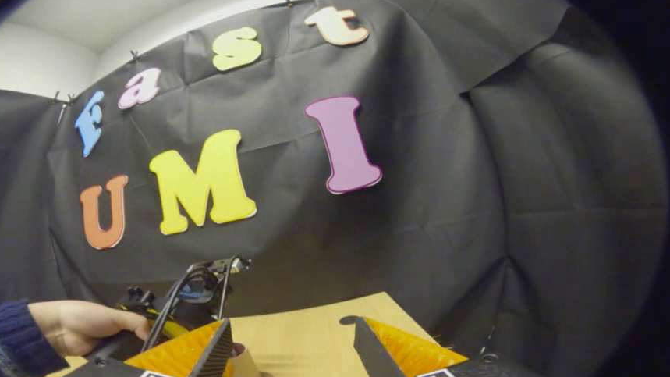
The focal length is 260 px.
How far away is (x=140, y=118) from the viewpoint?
758 mm

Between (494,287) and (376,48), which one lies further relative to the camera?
(376,48)

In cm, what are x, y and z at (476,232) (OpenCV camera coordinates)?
(42.6, 13.3, 64.8)

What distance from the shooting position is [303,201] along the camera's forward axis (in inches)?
26.35

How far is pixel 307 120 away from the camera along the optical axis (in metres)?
0.707

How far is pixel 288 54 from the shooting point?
0.791 meters

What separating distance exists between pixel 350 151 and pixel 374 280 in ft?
1.369

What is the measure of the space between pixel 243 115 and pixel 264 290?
0.630m

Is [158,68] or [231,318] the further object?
[158,68]

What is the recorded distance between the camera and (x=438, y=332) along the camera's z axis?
2.050 ft

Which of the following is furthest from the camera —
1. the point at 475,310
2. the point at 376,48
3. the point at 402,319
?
the point at 376,48

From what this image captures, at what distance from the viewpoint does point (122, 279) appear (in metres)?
0.614

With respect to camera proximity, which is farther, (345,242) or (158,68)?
(158,68)

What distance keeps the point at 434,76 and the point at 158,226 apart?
1079 millimetres

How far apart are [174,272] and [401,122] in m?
0.877

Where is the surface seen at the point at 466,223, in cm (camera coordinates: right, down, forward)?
(38.8, 10.5, 65.2)

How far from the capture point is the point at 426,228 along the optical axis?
0.663 meters

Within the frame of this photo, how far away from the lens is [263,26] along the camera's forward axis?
0.831 m

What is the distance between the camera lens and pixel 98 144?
0.742 metres

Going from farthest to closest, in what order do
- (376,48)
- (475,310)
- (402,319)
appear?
1. (376,48)
2. (475,310)
3. (402,319)

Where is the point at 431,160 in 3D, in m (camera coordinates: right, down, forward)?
(0.278, -0.094, 0.677)

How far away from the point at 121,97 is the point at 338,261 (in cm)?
125.1

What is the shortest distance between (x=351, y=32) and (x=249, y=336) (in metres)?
1.161
